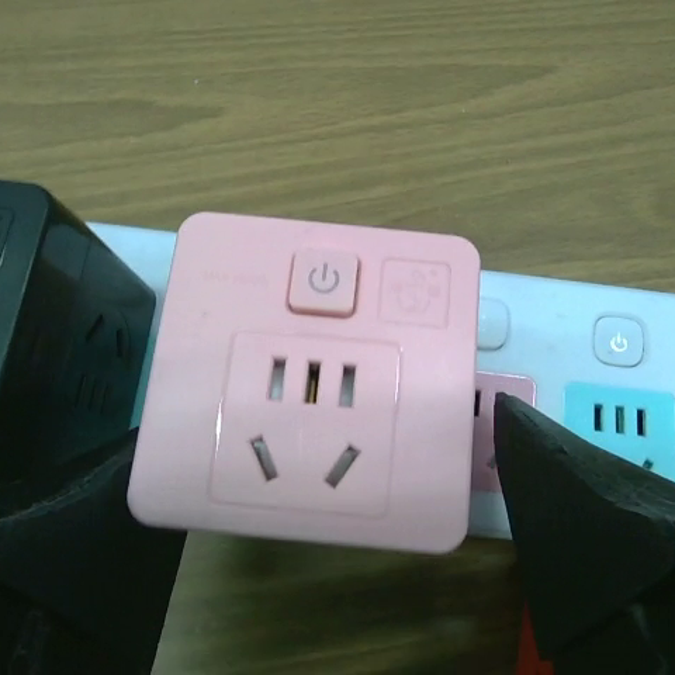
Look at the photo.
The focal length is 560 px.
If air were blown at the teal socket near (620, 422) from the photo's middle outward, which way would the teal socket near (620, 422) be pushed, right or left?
right
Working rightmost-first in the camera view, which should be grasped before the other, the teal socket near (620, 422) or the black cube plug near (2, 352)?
the teal socket
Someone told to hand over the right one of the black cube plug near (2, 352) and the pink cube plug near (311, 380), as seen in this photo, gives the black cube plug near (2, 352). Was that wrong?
yes
